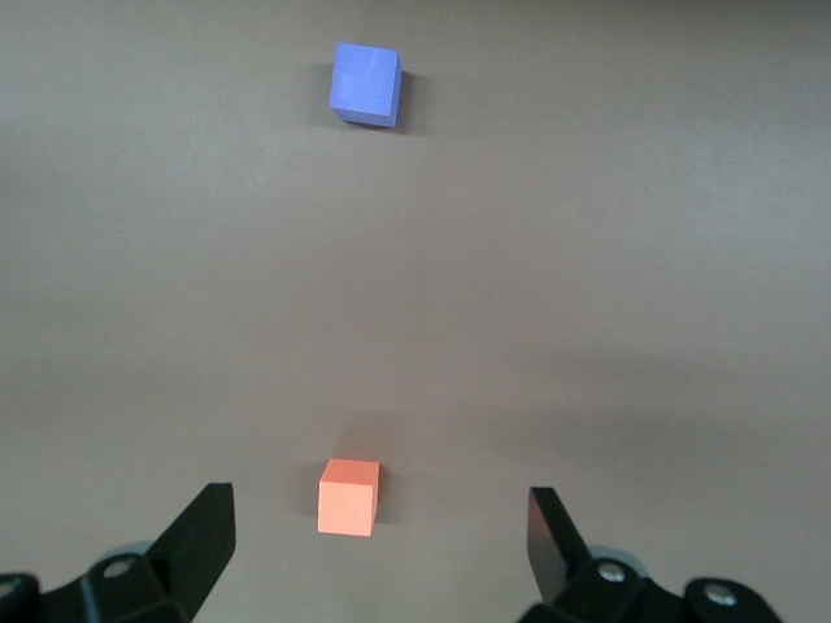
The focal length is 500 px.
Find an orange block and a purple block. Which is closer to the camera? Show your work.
Orange block: pixel (348, 496), depth ≈ 55.7 cm
Purple block: pixel (365, 85), depth ≈ 48.2 cm
Compare the depths: 48.2 < 55.7
Closer: purple block
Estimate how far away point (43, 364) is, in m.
0.603
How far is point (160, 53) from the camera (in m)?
0.538
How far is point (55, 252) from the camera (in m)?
0.579
